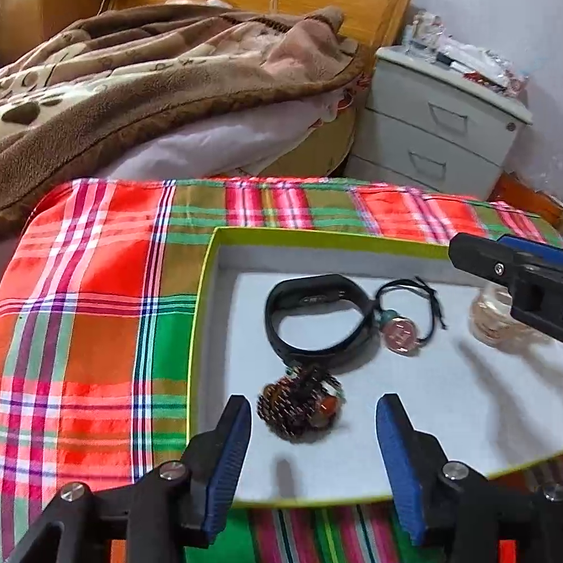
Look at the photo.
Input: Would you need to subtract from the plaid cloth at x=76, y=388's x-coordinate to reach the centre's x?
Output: no
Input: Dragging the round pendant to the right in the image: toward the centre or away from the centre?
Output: away from the centre
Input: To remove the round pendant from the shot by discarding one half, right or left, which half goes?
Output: right
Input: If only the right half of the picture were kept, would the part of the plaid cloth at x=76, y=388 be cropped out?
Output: yes
